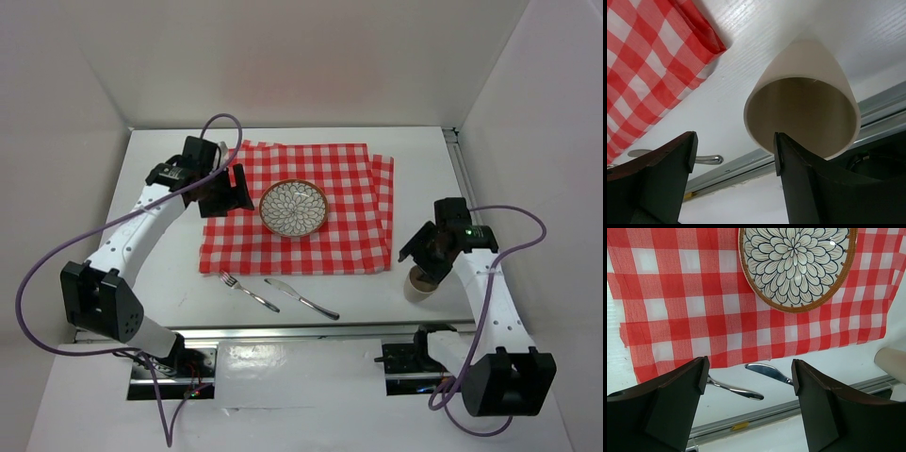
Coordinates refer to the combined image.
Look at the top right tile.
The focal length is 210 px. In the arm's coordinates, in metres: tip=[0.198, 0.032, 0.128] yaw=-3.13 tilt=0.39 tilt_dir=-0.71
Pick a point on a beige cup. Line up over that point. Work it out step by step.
Beige cup: pixel (806, 90)
Spot straight below the gripper: (767, 71)
Gap right in the picture ~ 0.046 m
Gap up in the picture ~ -0.009 m
Picture right, in the arm's axes = (cos(yaw), sin(yaw)) = (cos(-3.13), sin(-3.13)) = (-1.000, -0.012)
Picture up, in the arm's axes = (-sin(yaw), cos(yaw)) = (0.012, -1.000)
Move = gap right * picture right + gap up * picture up = 0.046 * (-1.000, -0.012) + (-0.009) * (0.012, -1.000) = (-0.046, 0.008) m
New position = tip + move = (0.198, 0.032) + (-0.046, 0.008) = (0.152, 0.040) m
Length of the move = sqrt((-0.046)**2 + 0.008**2) = 0.047 m
Lined up before moving (within 0.02 m)? 0.047 >= 0.02, so no
